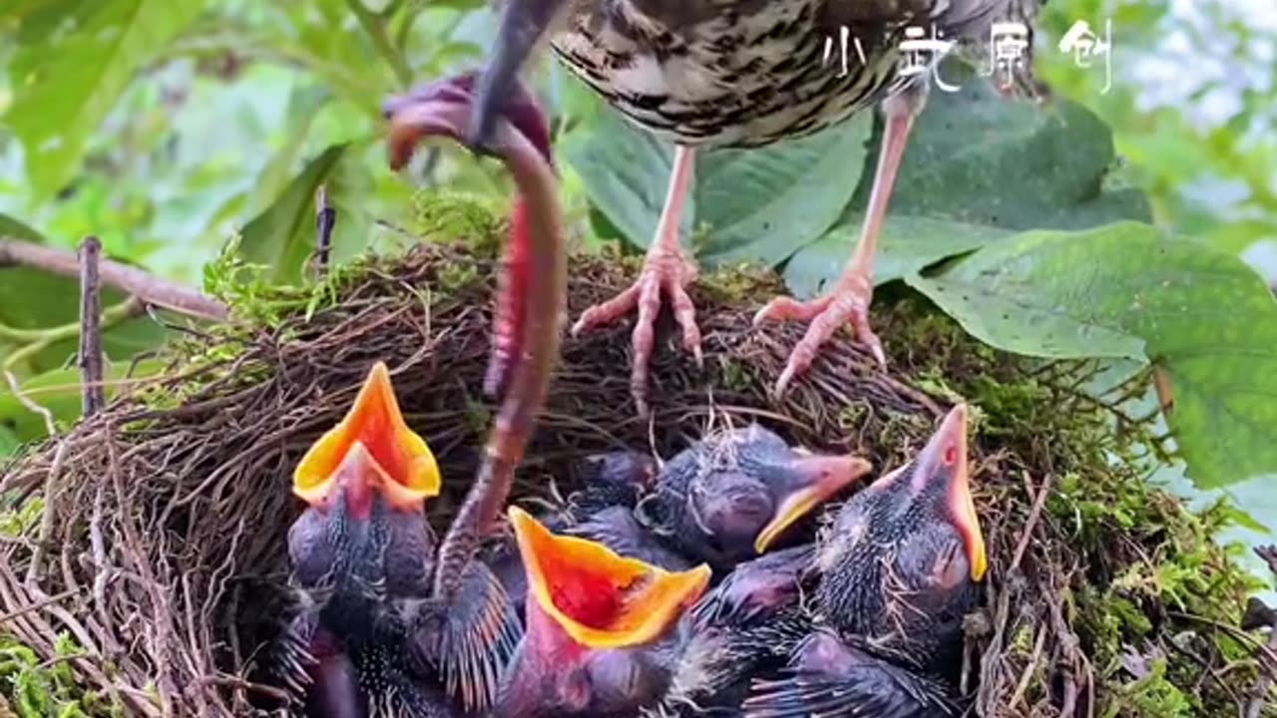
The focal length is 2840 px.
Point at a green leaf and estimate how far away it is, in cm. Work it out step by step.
Location: (977, 181)
Edge pixels: (785, 268), (1109, 136)
Span in pixels = sqrt((1109 - 785)**2 + (268 - 136)**2) = 350 px
Actual span ~ 7.0 cm
Depth = focal length * actual span / span in pixels = 2840 * 7.0 / 350 = 56.8 cm
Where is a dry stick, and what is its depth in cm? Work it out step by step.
Location: (91, 327)
Edge pixels: (90, 236), (91, 416)
Span in pixels = sqrt((91 - 90)**2 + (416 - 236)**2) = 180 px
Actual span ~ 3.1 cm
Depth = focal length * actual span / span in pixels = 2840 * 3.1 / 180 = 48.9 cm
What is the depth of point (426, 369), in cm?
52.3
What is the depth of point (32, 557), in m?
0.457
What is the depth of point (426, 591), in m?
0.491
